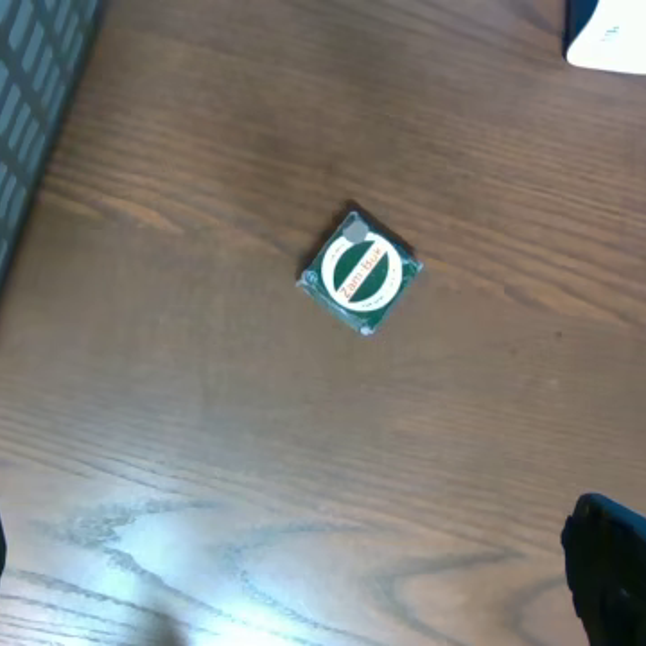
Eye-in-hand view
[request] Are my finger tips less than 600 mm off from the green ointment box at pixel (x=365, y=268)? (yes/no)
[reply] yes
